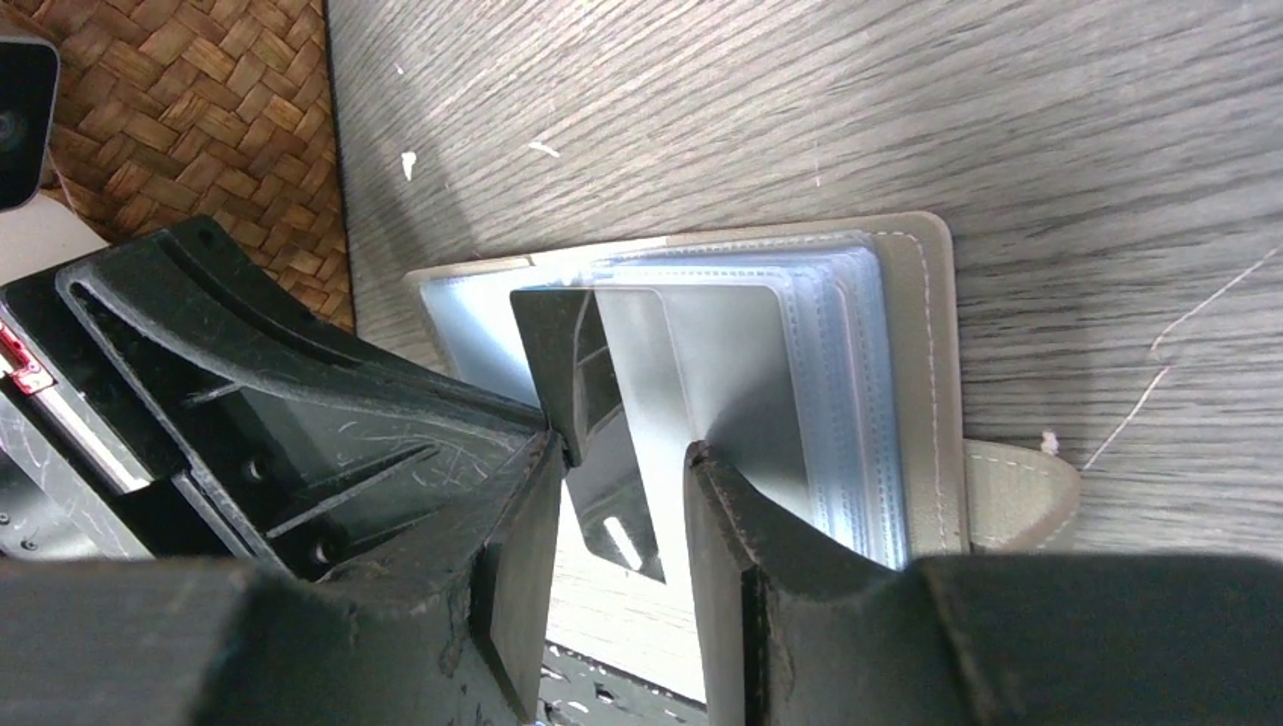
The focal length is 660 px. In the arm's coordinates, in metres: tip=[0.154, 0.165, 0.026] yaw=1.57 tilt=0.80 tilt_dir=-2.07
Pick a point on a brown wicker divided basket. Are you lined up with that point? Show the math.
Brown wicker divided basket: pixel (194, 121)
Spot straight below the gripper: (662, 422)
Error right in the image: about -0.138 m
Error up in the image: about 0.059 m
Image right, in the arm's axes = (cos(yaw), sin(yaw)) = (cos(1.57), sin(1.57)) = (0.001, 1.000)
Image up, in the arm's axes = (-sin(yaw), cos(yaw)) = (-1.000, 0.001)
Move = error right * image right + error up * image up = -0.138 * (0.001, 1.000) + 0.059 * (-1.000, 0.001) = (-0.059, -0.138) m
Goal = tip + move = (0.154, 0.165) + (-0.059, -0.138) = (0.095, 0.027) m
Distance to move = sqrt((-0.059)^2 + (-0.138)^2) = 0.150 m
Lined up (within 0.02 m)? 0.150 >= 0.02, so no
